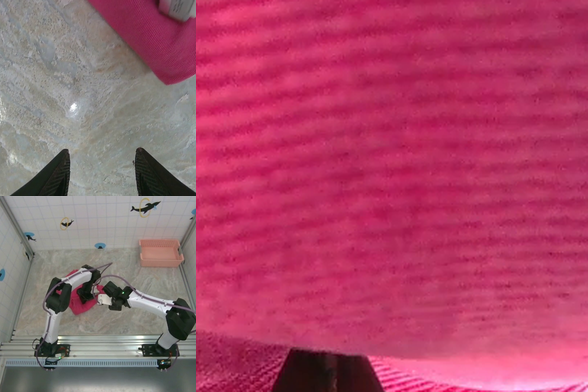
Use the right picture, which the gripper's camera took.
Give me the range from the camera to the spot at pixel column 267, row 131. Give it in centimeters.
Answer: It's about 5.9 cm away.
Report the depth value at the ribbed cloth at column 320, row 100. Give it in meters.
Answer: Looks like 0.058 m.
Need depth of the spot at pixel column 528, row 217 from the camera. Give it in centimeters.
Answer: Maybe 7.0 cm.
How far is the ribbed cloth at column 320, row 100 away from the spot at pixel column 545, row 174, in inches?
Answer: Just about 1.1 in.
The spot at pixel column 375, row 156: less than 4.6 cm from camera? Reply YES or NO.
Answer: NO
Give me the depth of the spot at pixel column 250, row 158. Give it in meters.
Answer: Roughly 0.061 m from the viewpoint.
